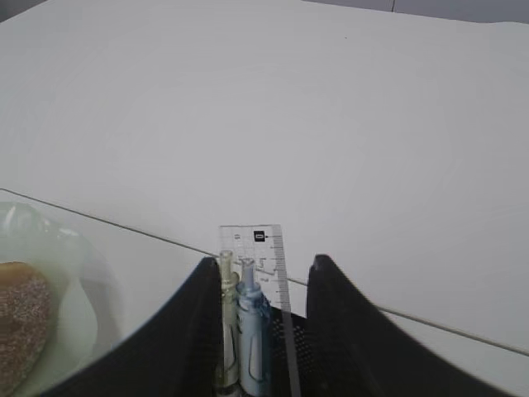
Query: Fingertips to the ruler at x=256, y=241: how far (centimetres)?
Result: 5.4
